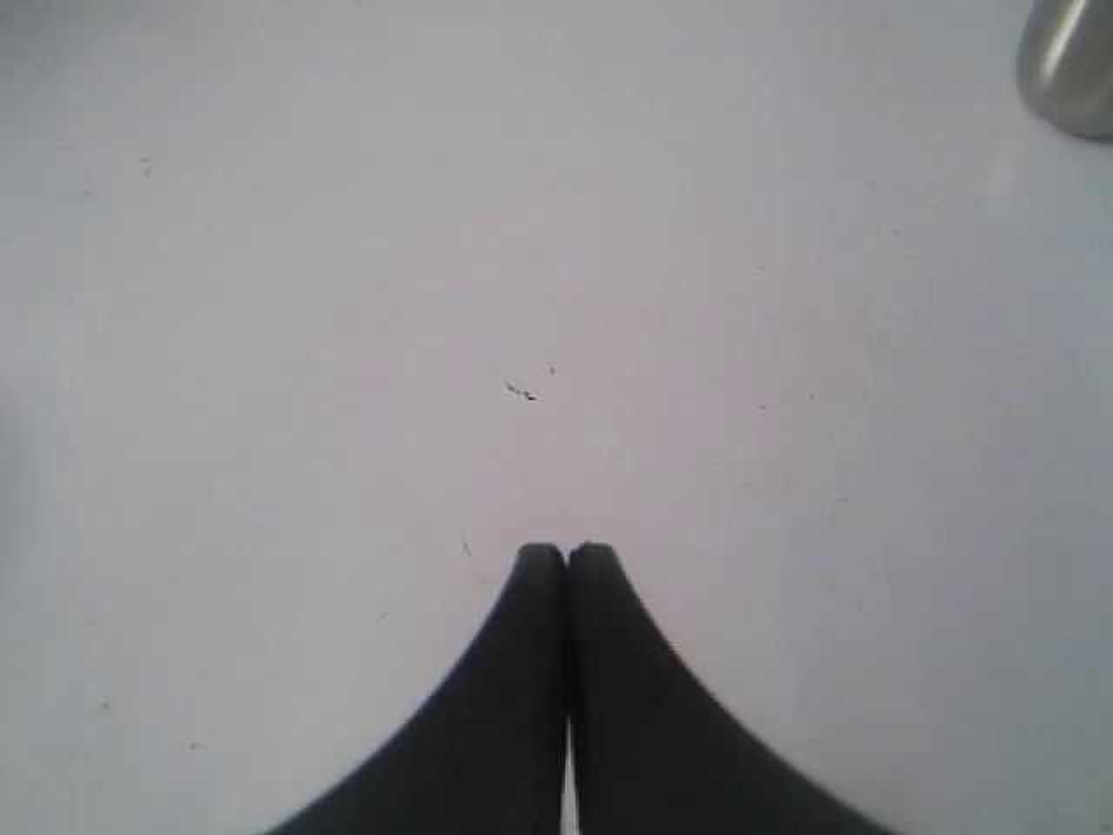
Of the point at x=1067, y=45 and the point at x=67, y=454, the point at x=1067, y=45 is higher.
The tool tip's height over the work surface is seventeen centimetres.
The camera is twenty-eight centimetres above the work surface.
